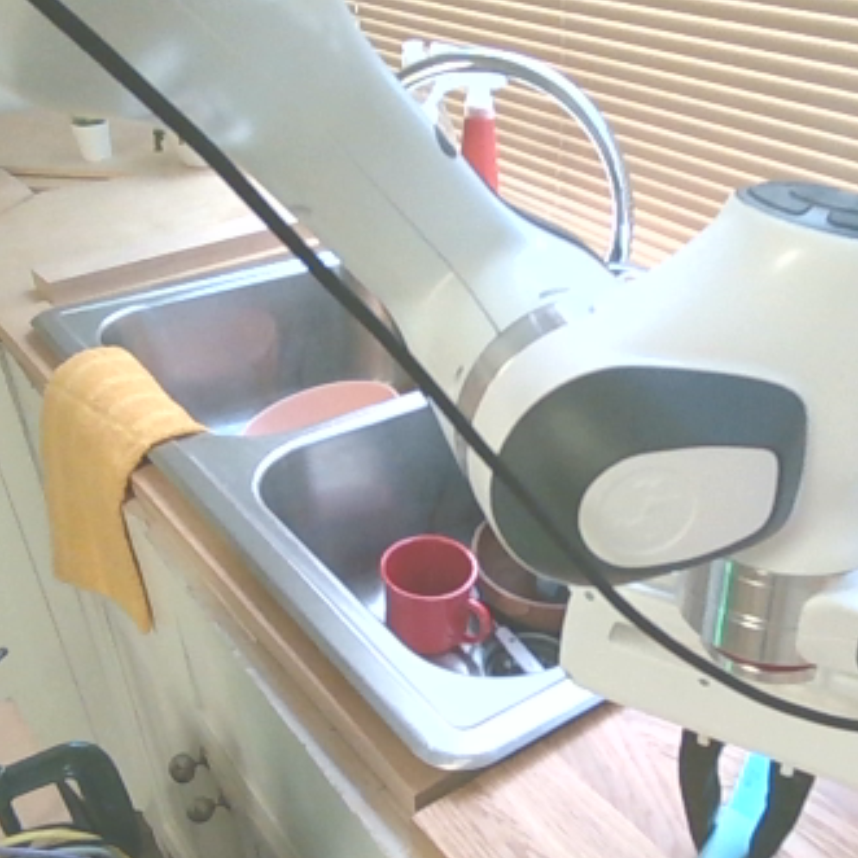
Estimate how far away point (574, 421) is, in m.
0.321
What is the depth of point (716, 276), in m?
0.336
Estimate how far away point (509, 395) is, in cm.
33.7
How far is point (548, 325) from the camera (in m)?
0.349
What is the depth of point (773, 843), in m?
0.514
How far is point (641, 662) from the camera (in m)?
0.488
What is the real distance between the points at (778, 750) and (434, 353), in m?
0.237
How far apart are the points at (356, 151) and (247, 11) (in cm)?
10.9
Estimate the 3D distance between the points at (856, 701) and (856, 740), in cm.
1.9
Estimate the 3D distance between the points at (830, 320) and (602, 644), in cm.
21.0
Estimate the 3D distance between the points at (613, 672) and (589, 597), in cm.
4.3
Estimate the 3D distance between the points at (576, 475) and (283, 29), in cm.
15.3
